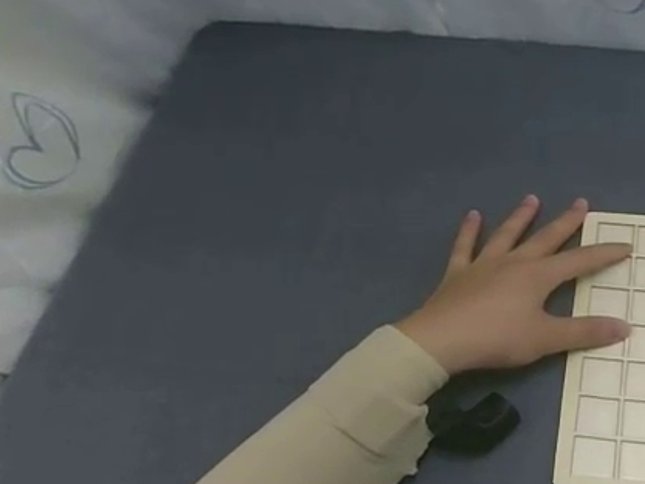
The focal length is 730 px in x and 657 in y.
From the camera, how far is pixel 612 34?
1.911 ft

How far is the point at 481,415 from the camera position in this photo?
42.9cm

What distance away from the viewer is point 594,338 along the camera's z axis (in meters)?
0.45

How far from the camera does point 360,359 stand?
1.397 ft

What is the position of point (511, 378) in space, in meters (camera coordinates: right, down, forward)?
(0.118, 0.098, 0.460)

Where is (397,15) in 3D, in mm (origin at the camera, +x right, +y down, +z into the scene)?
(64, -214, 645)

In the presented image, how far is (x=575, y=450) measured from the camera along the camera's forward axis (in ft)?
1.39

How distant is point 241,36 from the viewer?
0.72m

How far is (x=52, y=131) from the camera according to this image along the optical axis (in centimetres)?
59.5

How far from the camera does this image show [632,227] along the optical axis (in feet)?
1.62

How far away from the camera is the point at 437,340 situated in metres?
0.42
